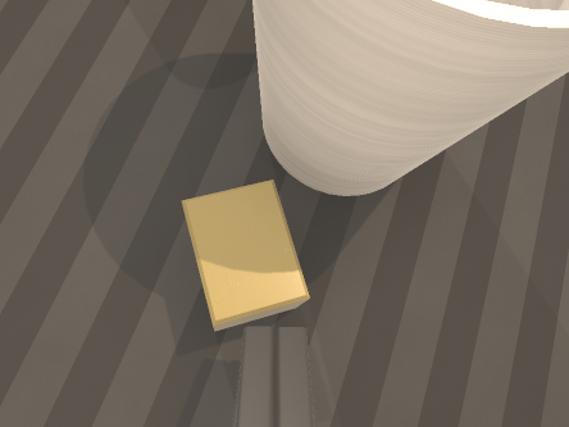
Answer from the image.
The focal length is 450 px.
**Does the TCP fall short of the block located at <245, 254> after 1.4 inches along its heading?**
no

**Sideways distance, fingertips to the block located at <245, 254>? Reply in plain English.**
Laterally, the block located at <245, 254> lies away from the gripper tips by 0.3 inches left.

**Give me the side offset to the cup located at <428, 48>, measured from the fingertips. Reply in plain English.**
The lateral move that lines the hand up with the cup located at <428, 48> is 1.0 inches right.

**Along the line the hand is pointing, how far ahead of the fingertips does pixel <94, 116> lie? Reply in plain English.**
In the gripper's forward direction, the gap from the tips to pixel <94, 116> measures 2.9 inches.

**What's the lateral misalignment of pixel <94, 116> relative to the jaws? Reply in plain English.**
The horizontal offset in the image from the tool tip to pixel <94, 116> is 2.6 inches left.

